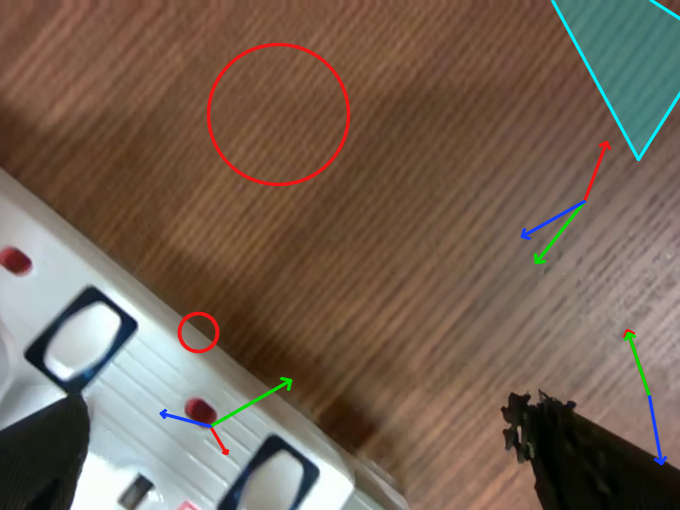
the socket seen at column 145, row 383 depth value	101 mm
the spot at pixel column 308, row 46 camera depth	124 mm
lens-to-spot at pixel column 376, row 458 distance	128 mm
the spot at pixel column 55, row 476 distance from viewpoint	79 mm
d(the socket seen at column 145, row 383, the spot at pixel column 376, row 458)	66 mm
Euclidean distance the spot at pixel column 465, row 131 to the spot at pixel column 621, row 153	43 mm
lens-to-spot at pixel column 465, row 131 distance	127 mm
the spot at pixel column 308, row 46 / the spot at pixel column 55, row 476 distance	115 mm
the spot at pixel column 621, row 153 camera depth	129 mm
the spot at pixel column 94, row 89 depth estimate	120 mm
